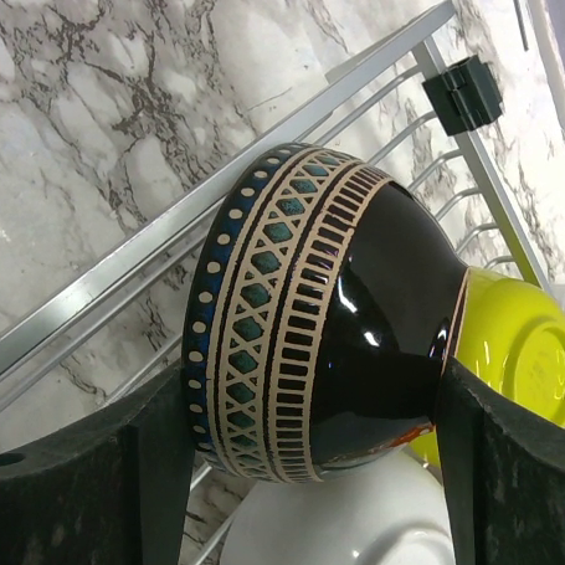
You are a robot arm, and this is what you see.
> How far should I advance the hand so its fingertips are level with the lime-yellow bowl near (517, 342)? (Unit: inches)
1.9
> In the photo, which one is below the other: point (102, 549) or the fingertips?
point (102, 549)
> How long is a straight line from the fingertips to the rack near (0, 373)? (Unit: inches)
3.2
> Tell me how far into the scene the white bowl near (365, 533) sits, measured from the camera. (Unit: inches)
7.0
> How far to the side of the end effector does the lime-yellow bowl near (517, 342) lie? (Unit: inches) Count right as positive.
3.4
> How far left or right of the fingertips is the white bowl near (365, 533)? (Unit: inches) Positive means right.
0.6
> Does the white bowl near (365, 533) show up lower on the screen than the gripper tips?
yes
